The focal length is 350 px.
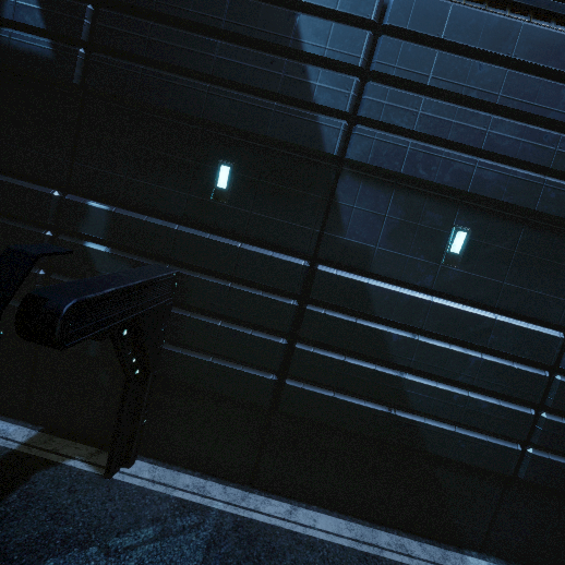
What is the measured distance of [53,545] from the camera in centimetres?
681

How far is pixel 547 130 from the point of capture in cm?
684

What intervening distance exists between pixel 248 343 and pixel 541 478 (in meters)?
7.60

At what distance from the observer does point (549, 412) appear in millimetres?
7831

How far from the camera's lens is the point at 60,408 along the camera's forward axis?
9399 millimetres

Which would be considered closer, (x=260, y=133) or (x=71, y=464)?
(x=260, y=133)

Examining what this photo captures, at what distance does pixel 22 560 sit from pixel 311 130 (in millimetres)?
9495

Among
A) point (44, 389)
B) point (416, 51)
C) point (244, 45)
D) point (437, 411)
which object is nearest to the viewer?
point (416, 51)

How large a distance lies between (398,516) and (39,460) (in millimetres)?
8586

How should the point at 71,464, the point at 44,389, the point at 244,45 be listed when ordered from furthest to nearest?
the point at 44,389, the point at 71,464, the point at 244,45

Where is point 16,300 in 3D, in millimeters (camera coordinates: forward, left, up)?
(8979, 6363, -408)

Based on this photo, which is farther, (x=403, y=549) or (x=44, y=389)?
(x=44, y=389)

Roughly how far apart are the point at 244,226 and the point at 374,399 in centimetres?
509

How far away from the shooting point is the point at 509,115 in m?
6.98

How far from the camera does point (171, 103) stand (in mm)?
7691

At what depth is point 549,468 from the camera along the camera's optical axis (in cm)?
789

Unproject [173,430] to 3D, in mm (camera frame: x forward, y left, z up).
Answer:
(9123, 2669, -3675)

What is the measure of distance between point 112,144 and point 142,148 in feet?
2.27

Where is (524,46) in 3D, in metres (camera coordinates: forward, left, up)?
(6.62, -4.97, 4.86)

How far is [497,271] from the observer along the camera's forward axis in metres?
7.56

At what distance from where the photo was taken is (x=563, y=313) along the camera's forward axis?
7525mm

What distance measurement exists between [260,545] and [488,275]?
767 cm

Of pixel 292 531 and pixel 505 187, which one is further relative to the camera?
pixel 292 531
